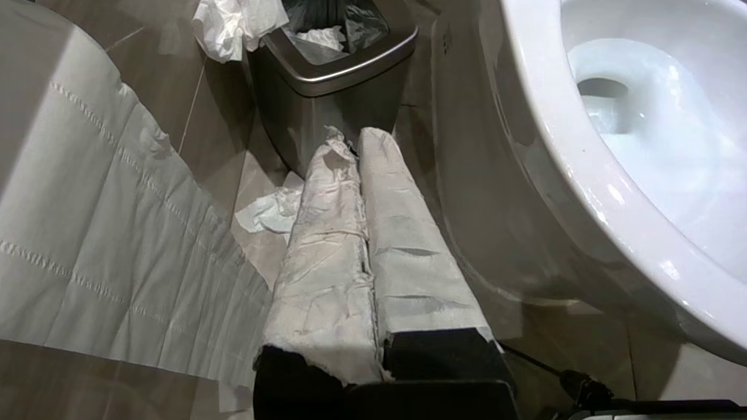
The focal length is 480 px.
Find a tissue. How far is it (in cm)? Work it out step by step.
Position in the image: (241, 12)
Edges: (193, 32), (282, 5)
Size in pixels = √((282 − 193)² + (32 − 5)²) = 93 px
Actual size ≈ 10.3 cm
Depth = focal length × actual size / size in pixels = 480 × 10.3 / 93 = 53.2 cm
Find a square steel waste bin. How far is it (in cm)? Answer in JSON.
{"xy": [339, 91], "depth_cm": 55.3}
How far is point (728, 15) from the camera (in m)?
0.504
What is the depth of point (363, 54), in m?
0.543
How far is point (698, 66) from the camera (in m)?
0.533
